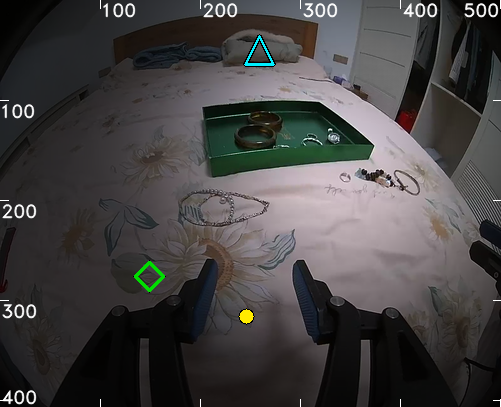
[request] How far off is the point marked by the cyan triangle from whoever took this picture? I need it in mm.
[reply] 908 millimeters
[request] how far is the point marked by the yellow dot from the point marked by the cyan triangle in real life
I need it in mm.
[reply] 1358 millimeters
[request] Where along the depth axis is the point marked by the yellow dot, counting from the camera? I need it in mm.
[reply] 148 millimeters
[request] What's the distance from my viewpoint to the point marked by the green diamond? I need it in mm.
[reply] 160 millimeters
